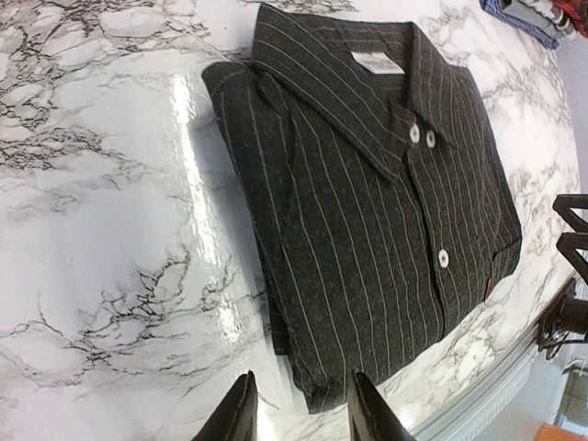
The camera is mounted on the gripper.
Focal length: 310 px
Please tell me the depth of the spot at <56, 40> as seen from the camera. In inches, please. Around 4.6 in.
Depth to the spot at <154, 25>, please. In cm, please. The camera is 14.1 cm from the spot at <154, 25>.
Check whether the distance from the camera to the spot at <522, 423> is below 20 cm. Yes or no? no
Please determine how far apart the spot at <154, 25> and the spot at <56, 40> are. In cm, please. Roughly 6.1 cm in a straight line.
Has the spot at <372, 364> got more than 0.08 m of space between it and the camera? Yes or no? yes
